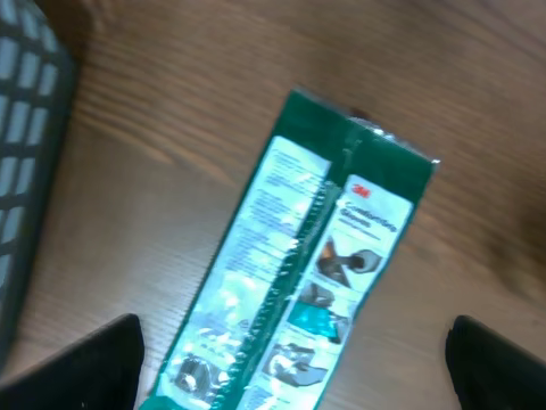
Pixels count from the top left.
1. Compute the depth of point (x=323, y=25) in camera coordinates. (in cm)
30.9 centimetres
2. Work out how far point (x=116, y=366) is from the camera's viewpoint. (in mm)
86 millimetres
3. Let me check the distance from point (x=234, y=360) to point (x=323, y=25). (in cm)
29.1 centimetres
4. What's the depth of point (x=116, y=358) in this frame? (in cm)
8.6 centimetres
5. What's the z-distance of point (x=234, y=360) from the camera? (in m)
0.311 metres
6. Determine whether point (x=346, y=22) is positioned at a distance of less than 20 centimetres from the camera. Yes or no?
No
